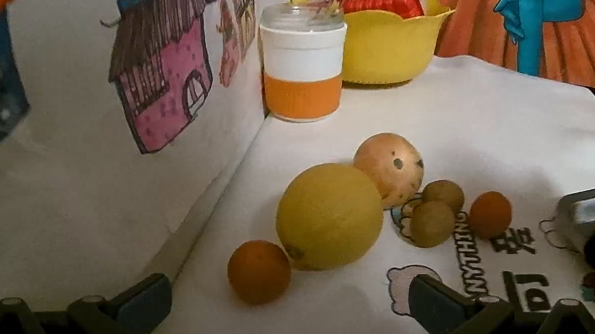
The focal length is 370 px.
Is the 1 centimeter finger gap too small to fit the small orange at (258,278)? (Y/N) Y
Moving the small orange at (258,278) toward the spotted tan fruit at (389,168): up or down, as seen in the picture? up
which way does the small orange at (258,278) need to move to get to the spotted tan fruit at (389,168)? left or right? right
To get to the small orange at (258,278), must the yellow bowl at (389,45) move right or left in the picture? left
is the small orange at (258,278) down or up from the big yellow lemon in the frame down
The spot occupied by the big yellow lemon at (330,223) is where the yellow bowl at (389,45) needs to end up; what move in the camera's left/right, up/down and forward/back directions gets it there? Use centimeters. Positive means left and down and forward. 9.0, 17.4, -19.4
camera-relative depth of the spotted tan fruit at (389,168) versus the yellow bowl at (389,45): closer or farther? closer
